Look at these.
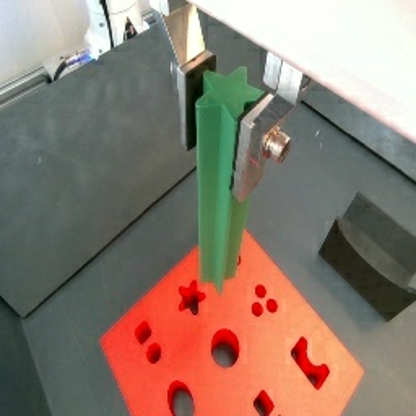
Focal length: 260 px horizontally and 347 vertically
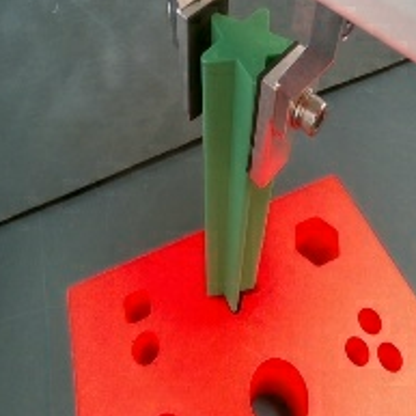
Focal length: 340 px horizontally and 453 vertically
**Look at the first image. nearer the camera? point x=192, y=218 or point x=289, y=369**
The nearer to the camera, of point x=192, y=218 and point x=289, y=369, is point x=289, y=369.

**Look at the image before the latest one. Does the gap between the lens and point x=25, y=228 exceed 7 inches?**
yes

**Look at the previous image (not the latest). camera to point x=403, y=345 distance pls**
Along the camera's viewing axis, point x=403, y=345 is 14.0 inches out.

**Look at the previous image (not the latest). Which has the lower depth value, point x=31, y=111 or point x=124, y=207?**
For point x=31, y=111 versus point x=124, y=207, closer to the camera is point x=31, y=111.

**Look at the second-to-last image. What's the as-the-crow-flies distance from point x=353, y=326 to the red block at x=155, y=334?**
A straight line from point x=353, y=326 to the red block at x=155, y=334 would be 11.3 inches long.

